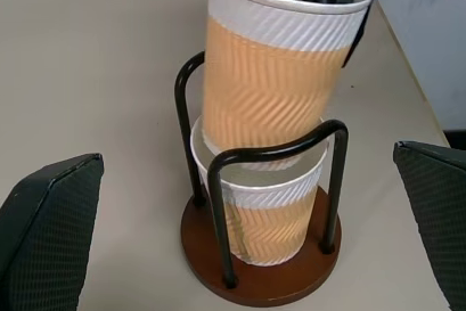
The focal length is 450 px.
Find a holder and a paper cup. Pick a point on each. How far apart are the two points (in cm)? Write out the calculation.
Holder: pixel (236, 281), depth ~ 25.8 cm
Paper cup: pixel (277, 48), depth ~ 17.8 cm
Gap in the image plane ~ 12.5 cm
Depth gap = 25.8 - 17.8 = 8.0 cm
Total distance = sqrt(gap in the image plane**2 + depth gap**2) = sqrt(12.5**2 + 8.0**2) = 14.8 cm
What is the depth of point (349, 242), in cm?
28.0
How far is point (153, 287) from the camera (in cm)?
26.4
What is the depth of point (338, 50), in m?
0.182
